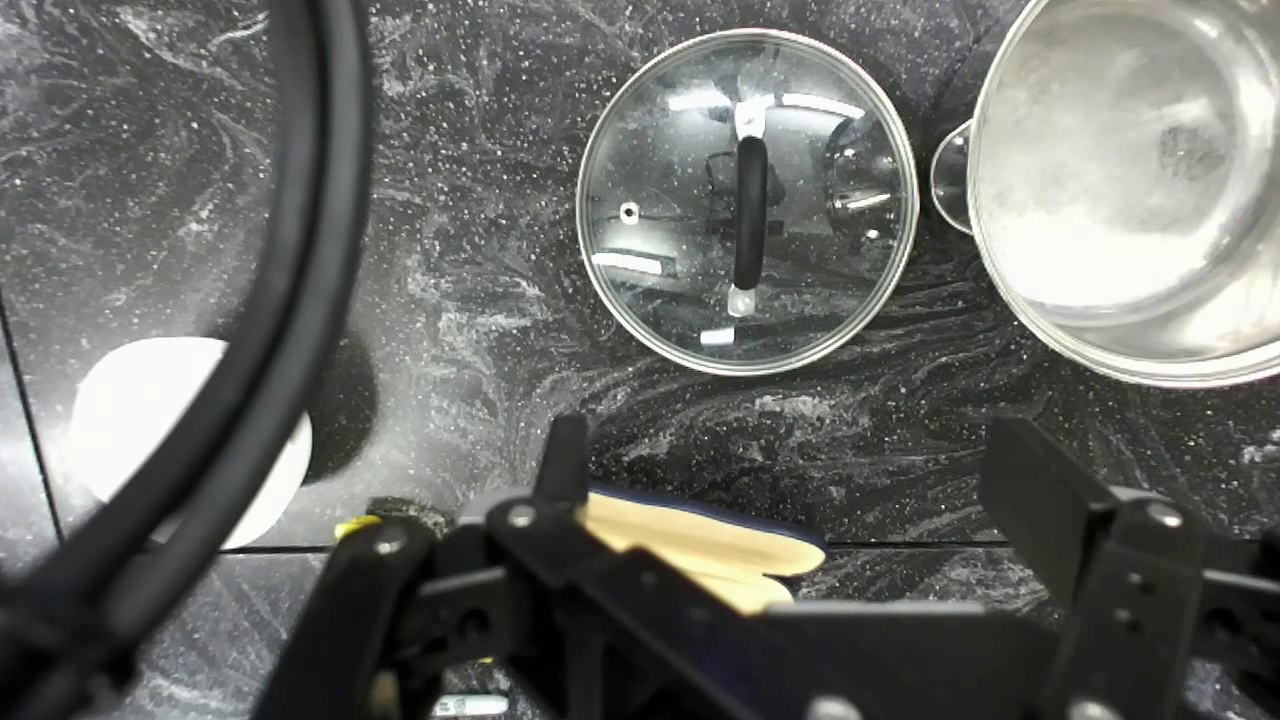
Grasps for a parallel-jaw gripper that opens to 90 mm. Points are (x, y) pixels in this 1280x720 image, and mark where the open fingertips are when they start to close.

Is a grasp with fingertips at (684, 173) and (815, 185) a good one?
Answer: Yes

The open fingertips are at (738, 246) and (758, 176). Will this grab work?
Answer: No

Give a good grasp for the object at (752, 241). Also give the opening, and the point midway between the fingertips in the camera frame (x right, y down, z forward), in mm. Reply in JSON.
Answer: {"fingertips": [[712, 211], [784, 212]], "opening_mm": 33, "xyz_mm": [47, -69, 337]}

